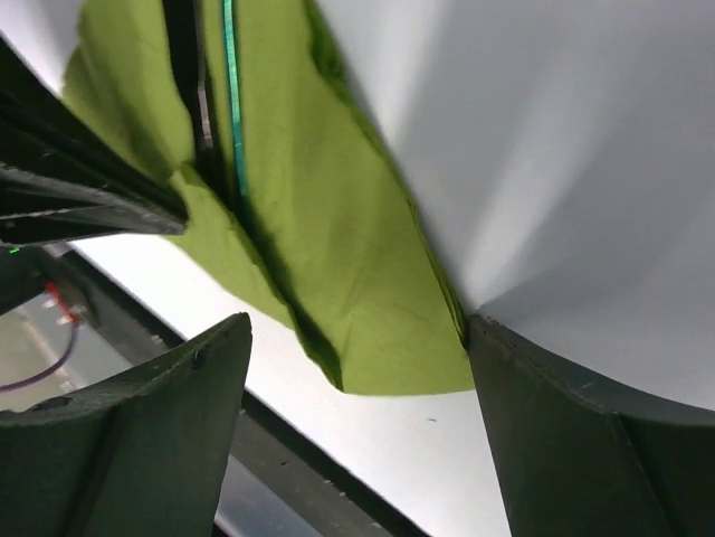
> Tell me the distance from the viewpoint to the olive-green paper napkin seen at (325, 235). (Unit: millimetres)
From the viewpoint of this photo, the olive-green paper napkin seen at (325, 235) is 169 mm away.
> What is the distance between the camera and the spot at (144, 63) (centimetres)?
The spot at (144, 63) lies at roughly 18.0 cm from the camera.
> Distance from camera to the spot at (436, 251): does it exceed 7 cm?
yes
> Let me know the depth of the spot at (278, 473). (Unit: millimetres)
The distance between the lens and the spot at (278, 473) is 387 mm.
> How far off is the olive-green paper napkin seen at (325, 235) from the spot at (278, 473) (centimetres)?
As the crow flies, the spot at (278, 473) to the olive-green paper napkin seen at (325, 235) is 29.8 cm.
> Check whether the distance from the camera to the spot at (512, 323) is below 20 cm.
yes
